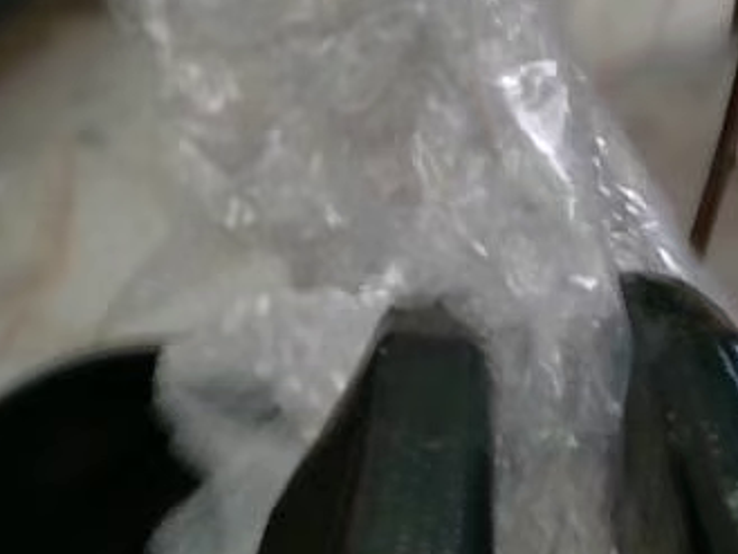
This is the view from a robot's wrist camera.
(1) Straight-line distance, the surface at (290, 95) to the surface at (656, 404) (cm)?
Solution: about 6.8 cm
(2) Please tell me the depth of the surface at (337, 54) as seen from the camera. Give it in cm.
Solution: about 11.7 cm
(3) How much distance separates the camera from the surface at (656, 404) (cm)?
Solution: about 7.1 cm
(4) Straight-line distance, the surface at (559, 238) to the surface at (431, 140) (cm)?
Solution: about 2.3 cm
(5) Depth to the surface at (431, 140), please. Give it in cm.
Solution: about 10.6 cm
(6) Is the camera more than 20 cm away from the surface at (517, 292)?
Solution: no
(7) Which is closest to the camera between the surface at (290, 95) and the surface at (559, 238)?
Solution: the surface at (559, 238)
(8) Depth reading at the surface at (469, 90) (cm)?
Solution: about 10.5 cm
